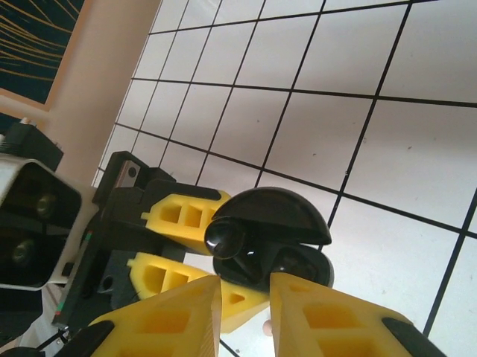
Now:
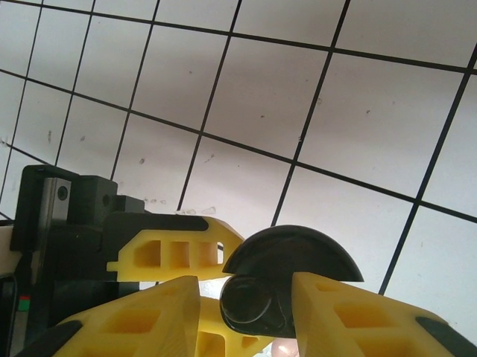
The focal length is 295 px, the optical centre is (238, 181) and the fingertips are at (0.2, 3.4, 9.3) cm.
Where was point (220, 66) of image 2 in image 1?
[281, 116]
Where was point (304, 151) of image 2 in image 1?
[350, 183]
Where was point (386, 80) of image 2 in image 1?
[426, 120]
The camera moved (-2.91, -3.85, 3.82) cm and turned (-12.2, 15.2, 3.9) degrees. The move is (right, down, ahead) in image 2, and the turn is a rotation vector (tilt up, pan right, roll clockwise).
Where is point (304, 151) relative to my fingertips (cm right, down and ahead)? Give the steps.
Match in image 1: (350, 183)
Lens distortion: small
Without the rotation = (350, 183) rotated by (12.2, -15.2, -3.9) degrees = (266, 116)
Parallax in x = 266 − 304 = -38 px
Pixels from centre = 266 − 238 = 28 px
Depth = (focal length × move right − pixels from centre × move ahead) / parallax = (295 × (-2.91) − 28 × 3.82) / (-38) = (-858.45 − 106.96) / (-38) = -965.41 / (-38) = 25.4 cm
Right of the camera = (x − centre x) × depth / focal length = (304 − 238) × 25.4 / 295 = 5.7 cm
Down from the camera = (y − centre y) × depth / focal length = (151 − 181) × 25.4 / 295 = -2.6 cm
Offset = (right, down, depth) − fingertips = (5.7, -2.6, 25.4) − (0.2, 3.4, 9.3) = (5.5, -6.0, 16.1) cm
Between the fingers? no
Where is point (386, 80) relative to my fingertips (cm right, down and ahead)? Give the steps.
Match in image 1: (426, 120)
Lens distortion: small
Without the rotation = (426, 120) rotated by (12.2, -15.2, -3.9) degrees = (332, 52)
Parallax in x = 332 − 386 = -54 px
Pixels from centre = 332 − 238 = 94 px
Depth = (focal length × move right − pixels from centre × move ahead) / parallax = (295 × (-2.91) − 94 × 3.82) / (-54) = (-858.45 − 359.08) / (-54) = -1217.53 / (-54) = 22.5 cm
Right of the camera ≈ 11.4 cm
Down from the camera ≈ -7.8 cm
Offset = (right, down, depth) − fingertips = (11.4, -7.8, 22.5) − (0.2, 3.4, 9.3) = (11.2, -11.2, 13.2) cm
Between the fingers? no
